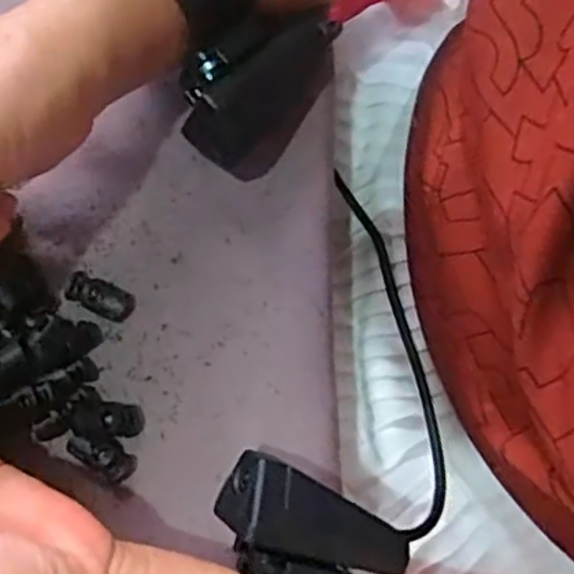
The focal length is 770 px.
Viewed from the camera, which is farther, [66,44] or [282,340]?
[282,340]

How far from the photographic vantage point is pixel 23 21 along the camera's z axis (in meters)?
0.250

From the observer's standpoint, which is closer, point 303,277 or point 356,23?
point 303,277

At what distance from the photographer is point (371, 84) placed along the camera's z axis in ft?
1.501

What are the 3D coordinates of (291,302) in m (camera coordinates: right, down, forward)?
(0.001, 0.006, 0.341)

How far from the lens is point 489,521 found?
42.4cm

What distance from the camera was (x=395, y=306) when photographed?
16.37 inches

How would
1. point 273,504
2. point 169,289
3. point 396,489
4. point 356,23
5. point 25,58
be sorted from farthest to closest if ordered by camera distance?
point 356,23 > point 396,489 > point 169,289 > point 273,504 > point 25,58

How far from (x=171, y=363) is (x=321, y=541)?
0.309 ft

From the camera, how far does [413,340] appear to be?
40.9cm

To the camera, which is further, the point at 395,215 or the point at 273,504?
the point at 395,215

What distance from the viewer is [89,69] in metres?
0.260

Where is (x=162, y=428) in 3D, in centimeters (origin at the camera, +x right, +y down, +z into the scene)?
(-5.4, 6.0, 32.5)

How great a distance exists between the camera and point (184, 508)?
320 millimetres

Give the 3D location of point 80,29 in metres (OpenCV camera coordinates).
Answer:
(-0.072, -0.090, 0.256)

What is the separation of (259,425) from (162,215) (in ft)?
0.331

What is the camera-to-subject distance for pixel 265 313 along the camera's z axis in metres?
0.339

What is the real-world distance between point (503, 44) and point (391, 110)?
0.178m

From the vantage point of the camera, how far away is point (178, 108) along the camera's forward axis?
349 millimetres

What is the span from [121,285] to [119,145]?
0.065m

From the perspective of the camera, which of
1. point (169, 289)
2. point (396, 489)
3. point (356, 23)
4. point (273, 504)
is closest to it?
point (273, 504)

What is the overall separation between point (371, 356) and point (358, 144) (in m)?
0.125

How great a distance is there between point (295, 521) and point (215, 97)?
0.163 m
